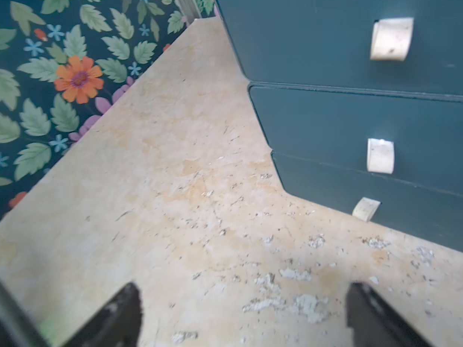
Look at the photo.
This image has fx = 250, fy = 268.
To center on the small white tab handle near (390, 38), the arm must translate right.
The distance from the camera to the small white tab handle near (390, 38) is 4.1 inches.
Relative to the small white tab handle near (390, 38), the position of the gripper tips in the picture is lower.
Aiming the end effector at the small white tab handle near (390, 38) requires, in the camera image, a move up.
